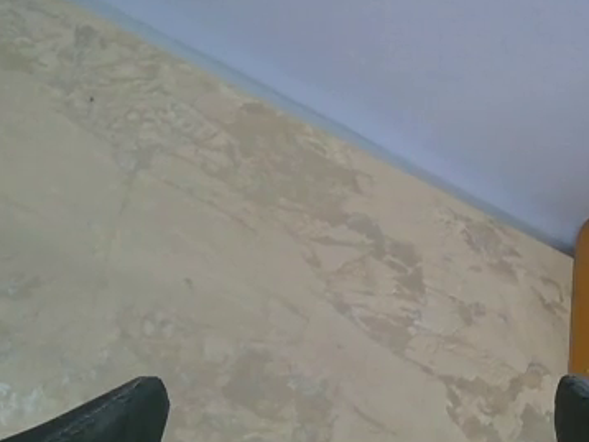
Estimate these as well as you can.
Q: does pixel <334, 104> sit further than 100 cm away from the lens
[A] No
[B] Yes
A: A
Q: Compare pixel <158, 290> with pixel <241, 147>: which one is closer to the camera?
[A] pixel <241, 147>
[B] pixel <158, 290>
A: B
Q: what depth is pixel <482, 211> at
[A] 38.3 cm
[B] 24.9 cm
[C] 16.2 cm
[D] 58.8 cm
A: D
Q: What margin of depth does pixel <55, 288> have over pixel <92, 431>?
[A] 127.4 cm
[B] 58.3 cm
[C] 278.3 cm
[D] 26.7 cm
A: D
Q: How far off is pixel <347, 319> from whoever took this picture?
[A] 25.9 cm
[B] 44.2 cm
A: B
Q: I need the actual distance from pixel <55, 288> to pixel <482, 211>, not the on-screen one.
[A] 37.6 cm
[B] 22.6 cm
A: A
